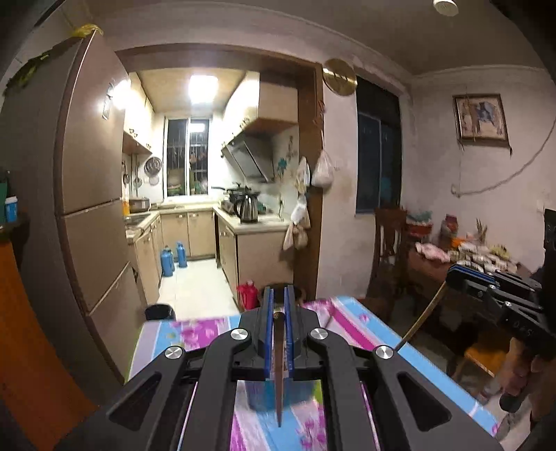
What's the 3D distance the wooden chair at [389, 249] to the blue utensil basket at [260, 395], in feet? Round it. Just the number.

7

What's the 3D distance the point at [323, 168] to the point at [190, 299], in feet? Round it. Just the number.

6

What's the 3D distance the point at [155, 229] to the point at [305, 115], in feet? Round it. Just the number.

7

